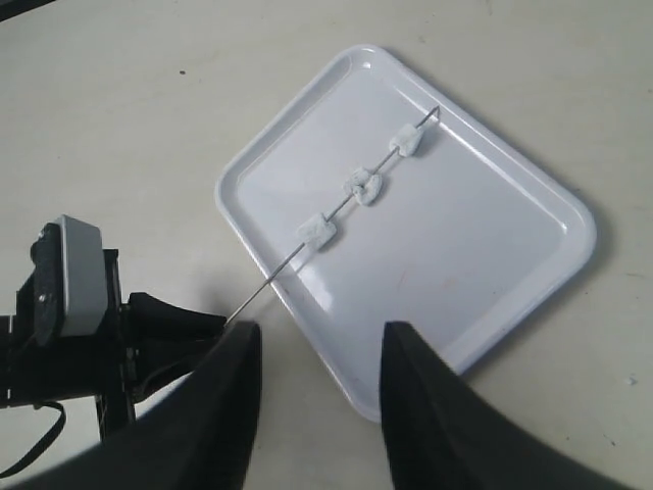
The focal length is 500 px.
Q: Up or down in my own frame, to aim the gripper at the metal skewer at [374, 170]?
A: down
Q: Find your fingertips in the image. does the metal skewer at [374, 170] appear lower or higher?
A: higher
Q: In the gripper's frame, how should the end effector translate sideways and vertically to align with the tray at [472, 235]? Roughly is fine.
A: right 10 centimetres, down 6 centimetres
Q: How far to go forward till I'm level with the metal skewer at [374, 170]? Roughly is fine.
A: 28 centimetres
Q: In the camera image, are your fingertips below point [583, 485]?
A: no
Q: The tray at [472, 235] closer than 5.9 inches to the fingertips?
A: no
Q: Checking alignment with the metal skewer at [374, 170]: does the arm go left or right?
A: right
